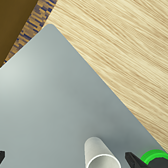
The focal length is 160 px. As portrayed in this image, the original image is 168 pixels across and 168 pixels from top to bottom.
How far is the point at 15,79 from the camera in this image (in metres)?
0.38

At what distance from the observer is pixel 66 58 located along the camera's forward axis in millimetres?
389

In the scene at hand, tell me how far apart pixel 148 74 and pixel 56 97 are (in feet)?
0.77

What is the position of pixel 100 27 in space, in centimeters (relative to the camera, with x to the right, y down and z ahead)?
(3.8, -13.5, 39.2)

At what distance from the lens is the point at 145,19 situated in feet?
1.33

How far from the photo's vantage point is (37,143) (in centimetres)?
40.3

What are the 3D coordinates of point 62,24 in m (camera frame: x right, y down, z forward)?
(-0.051, -0.141, 0.379)

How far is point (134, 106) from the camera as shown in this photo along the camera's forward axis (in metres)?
0.43

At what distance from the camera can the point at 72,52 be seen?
39.0 cm

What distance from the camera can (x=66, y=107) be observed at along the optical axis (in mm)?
403

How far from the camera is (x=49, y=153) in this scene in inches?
16.16
